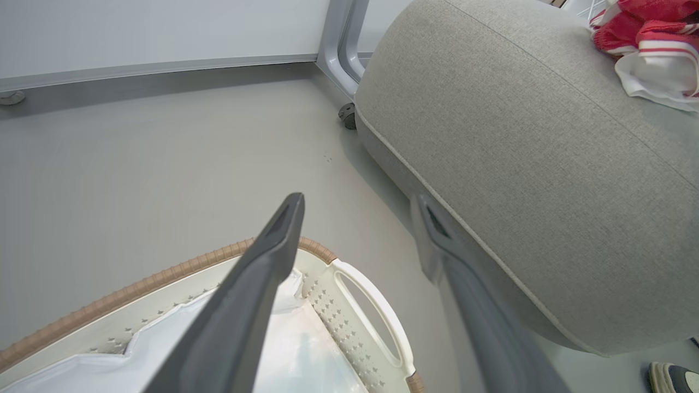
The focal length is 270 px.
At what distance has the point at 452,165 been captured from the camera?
39.0 centimetres

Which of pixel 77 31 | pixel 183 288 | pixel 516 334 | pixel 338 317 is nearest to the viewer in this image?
pixel 516 334

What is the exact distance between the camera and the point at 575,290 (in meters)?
0.321

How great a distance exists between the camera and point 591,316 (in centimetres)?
31.9

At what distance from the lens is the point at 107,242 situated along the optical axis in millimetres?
344

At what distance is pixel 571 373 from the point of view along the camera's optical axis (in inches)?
17.29

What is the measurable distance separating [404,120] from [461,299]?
0.394 m

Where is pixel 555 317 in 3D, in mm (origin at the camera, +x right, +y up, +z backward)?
(281, -151, -352)

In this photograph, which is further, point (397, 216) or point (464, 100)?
point (397, 216)

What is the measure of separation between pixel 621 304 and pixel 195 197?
1.959 ft

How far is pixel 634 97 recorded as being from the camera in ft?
0.915

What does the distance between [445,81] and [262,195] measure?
13.42 inches

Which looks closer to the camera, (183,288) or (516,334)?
(516,334)

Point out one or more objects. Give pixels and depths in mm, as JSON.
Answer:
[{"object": "caster", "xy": [347, 115], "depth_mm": 622}]

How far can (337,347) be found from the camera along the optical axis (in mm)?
298

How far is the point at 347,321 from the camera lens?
29.2cm

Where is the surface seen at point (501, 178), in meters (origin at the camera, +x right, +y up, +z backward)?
(0.199, 0.039, -0.344)

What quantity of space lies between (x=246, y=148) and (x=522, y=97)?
1.510 feet
